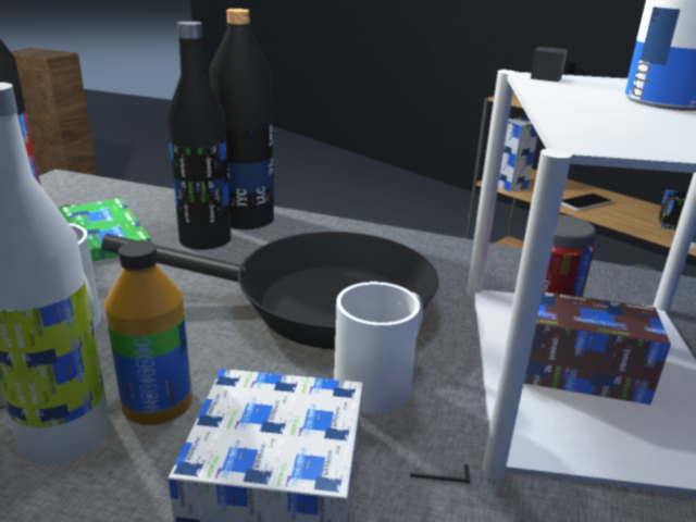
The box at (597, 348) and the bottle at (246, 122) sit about 55.4 centimetres from each other.
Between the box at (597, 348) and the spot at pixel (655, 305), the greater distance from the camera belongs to the spot at pixel (655, 305).
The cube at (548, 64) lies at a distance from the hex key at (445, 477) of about 41.2 centimetres.
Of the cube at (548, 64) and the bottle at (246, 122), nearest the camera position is the cube.
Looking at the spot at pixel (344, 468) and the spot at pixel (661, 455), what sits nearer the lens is the spot at pixel (344, 468).
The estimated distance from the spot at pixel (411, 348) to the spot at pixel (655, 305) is 38.2 centimetres.
